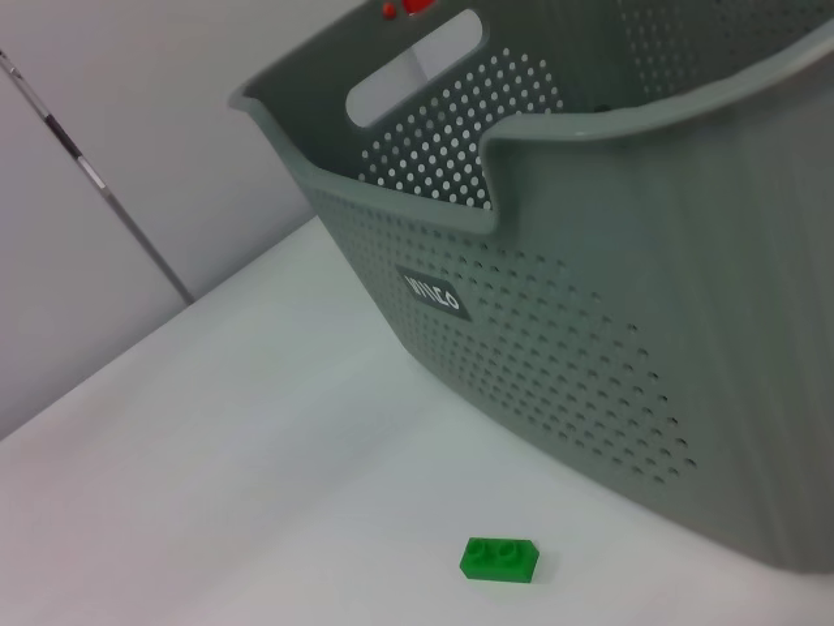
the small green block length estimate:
32 millimetres
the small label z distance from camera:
347 millimetres
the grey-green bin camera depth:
212 millimetres
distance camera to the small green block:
343 millimetres
